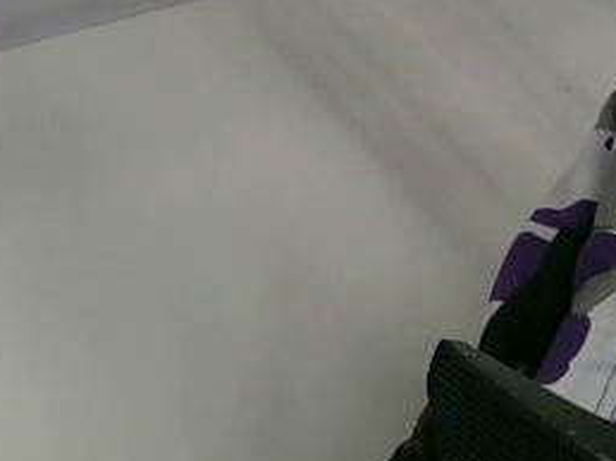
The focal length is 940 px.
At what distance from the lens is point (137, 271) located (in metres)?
0.601

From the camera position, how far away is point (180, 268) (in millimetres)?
606

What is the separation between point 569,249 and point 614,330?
4.5 centimetres

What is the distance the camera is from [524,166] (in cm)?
70.3

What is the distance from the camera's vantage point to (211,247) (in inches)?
24.48

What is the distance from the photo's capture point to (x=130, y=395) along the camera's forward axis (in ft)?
1.764

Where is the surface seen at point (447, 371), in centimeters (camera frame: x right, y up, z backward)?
(2.0, -2.1, -14.4)

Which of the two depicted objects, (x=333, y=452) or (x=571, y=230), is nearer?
(x=571, y=230)

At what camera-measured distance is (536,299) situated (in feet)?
1.268

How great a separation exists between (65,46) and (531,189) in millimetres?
381

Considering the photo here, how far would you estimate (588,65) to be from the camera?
790 mm

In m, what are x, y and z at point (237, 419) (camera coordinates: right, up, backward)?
(-0.041, -0.109, -0.535)

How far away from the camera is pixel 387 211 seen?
660 mm

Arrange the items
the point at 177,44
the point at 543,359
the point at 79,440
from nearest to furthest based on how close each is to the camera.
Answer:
the point at 543,359, the point at 79,440, the point at 177,44

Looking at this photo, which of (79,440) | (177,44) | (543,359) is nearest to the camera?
(543,359)

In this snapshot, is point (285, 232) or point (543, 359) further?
point (285, 232)

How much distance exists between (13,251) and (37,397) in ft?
0.383

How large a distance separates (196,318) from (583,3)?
1.570 ft

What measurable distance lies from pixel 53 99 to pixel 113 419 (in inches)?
11.52

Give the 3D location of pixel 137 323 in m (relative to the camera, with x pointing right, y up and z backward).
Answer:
(-0.107, -0.058, -0.572)

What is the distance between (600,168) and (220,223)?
0.971 feet

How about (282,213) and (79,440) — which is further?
(282,213)

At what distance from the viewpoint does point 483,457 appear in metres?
0.128
